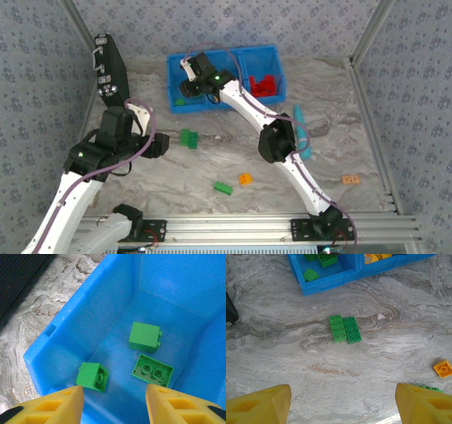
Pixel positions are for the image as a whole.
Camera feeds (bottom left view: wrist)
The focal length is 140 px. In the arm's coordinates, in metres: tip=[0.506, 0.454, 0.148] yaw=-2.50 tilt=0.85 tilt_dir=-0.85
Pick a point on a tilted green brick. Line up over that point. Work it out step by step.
Tilted green brick: pixel (92, 376)
Where the gripper would land: (122, 395)
Error right in the picture ≈ -0.037 m
Error up in the picture ≈ 0.023 m
Picture right, in the arm's axes = (cos(yaw), sin(yaw)) = (cos(-2.50), sin(-2.50)) = (-0.801, -0.598)
Picture up, in the arm's axes = (-sin(yaw), cos(yaw)) = (0.598, -0.801)
Move = error right * picture right + error up * picture up = -0.037 * (-0.801, -0.598) + 0.023 * (0.598, -0.801) = (0.043, 0.004) m
New position = tip + move = (0.506, 0.454) + (0.043, 0.004) = (0.549, 0.458) m
Distance to move = sqrt(0.043^2 + 0.004^2) = 0.043 m
Lined up before moving (within 0.02 m)? 0.043 >= 0.02, so no
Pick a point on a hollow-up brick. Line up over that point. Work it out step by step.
Hollow-up brick: pixel (153, 371)
Where the gripper would land: (122, 395)
Error right in the picture ≈ 0.045 m
Error up in the picture ≈ 0.030 m
Picture right, in the arm's axes = (cos(yaw), sin(yaw)) = (cos(-2.50), sin(-2.50)) = (-0.801, -0.598)
Picture up, in the arm's axes = (-sin(yaw), cos(yaw)) = (0.598, -0.801)
Move = error right * picture right + error up * picture up = 0.045 * (-0.801, -0.598) + 0.030 * (0.598, -0.801) = (-0.018, -0.051) m
New position = tip + move = (0.506, 0.454) + (-0.018, -0.051) = (0.488, 0.403) m
Distance to move = sqrt((-0.018)^2 + (-0.051)^2) = 0.054 m
Lined up before moving (within 0.02 m)? 0.054 >= 0.02, so no
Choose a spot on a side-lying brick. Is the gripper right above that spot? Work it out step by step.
Side-lying brick: pixel (143, 337)
Where the gripper would land: (122, 395)
Error right in the picture ≈ 0.034 m
Error up in the picture ≈ 0.072 m
Picture right, in the arm's axes = (cos(yaw), sin(yaw)) = (cos(-2.50), sin(-2.50)) = (-0.801, -0.598)
Picture up, in the arm's axes = (-sin(yaw), cos(yaw)) = (0.598, -0.801)
Move = error right * picture right + error up * picture up = 0.034 * (-0.801, -0.598) + 0.072 * (0.598, -0.801) = (0.016, -0.078) m
New position = tip + move = (0.506, 0.454) + (0.016, -0.078) = (0.522, 0.376) m
Distance to move = sqrt(0.016^2 + (-0.078)^2) = 0.080 m
Lined up (within 0.02 m)? 0.080 >= 0.02, so no
